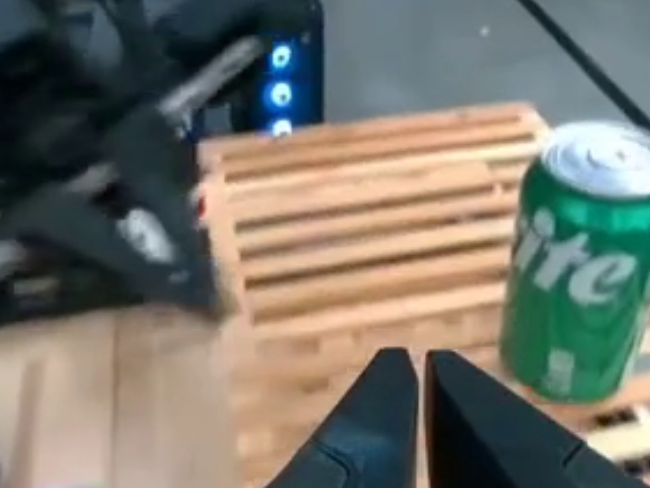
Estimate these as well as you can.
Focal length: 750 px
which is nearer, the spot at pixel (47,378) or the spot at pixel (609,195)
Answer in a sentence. Pretty sure it's the spot at pixel (609,195).
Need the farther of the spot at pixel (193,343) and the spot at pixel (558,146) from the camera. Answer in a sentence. The farther one is the spot at pixel (193,343).
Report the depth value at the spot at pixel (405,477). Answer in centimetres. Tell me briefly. 6.9 cm, roughly.
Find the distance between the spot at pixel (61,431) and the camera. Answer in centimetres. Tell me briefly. Looks like 56.1 cm.
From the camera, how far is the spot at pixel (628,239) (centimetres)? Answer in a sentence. The camera is 28.6 cm from the spot at pixel (628,239).
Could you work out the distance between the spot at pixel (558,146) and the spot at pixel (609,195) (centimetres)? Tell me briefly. Just about 3.3 cm.
